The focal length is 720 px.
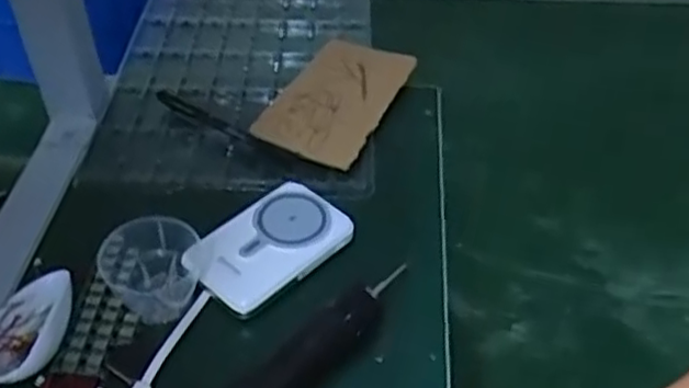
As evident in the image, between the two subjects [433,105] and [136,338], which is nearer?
[136,338]

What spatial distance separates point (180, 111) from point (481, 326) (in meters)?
0.90

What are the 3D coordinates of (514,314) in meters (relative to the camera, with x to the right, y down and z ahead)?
(0.326, 0.231, 1.393)

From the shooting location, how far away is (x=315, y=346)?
0.46 meters

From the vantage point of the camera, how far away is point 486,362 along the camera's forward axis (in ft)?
4.45

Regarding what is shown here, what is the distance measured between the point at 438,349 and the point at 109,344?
21.3 cm

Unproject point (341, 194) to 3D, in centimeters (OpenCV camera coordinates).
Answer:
(-0.2, 0.0, 57.2)

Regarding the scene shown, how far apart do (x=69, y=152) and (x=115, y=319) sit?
0.637ft

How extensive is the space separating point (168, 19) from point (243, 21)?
7.8cm

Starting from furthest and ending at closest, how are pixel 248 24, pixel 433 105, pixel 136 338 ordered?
1. pixel 248 24
2. pixel 433 105
3. pixel 136 338

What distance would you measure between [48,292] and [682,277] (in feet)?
4.47

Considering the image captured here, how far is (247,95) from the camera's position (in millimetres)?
669

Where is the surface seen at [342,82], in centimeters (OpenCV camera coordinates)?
(-0.1, -10.1, 65.5)

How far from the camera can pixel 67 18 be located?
579mm

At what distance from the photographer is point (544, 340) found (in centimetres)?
136.0

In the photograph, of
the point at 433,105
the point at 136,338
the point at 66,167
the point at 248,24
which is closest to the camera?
the point at 136,338

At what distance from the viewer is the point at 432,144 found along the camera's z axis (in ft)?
2.09

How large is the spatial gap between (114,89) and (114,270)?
0.691 feet

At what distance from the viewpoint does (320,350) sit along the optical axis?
1.511 ft

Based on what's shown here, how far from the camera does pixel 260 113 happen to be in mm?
628

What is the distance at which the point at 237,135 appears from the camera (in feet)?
2.01

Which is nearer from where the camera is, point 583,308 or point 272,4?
point 272,4

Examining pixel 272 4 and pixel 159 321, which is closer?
pixel 159 321
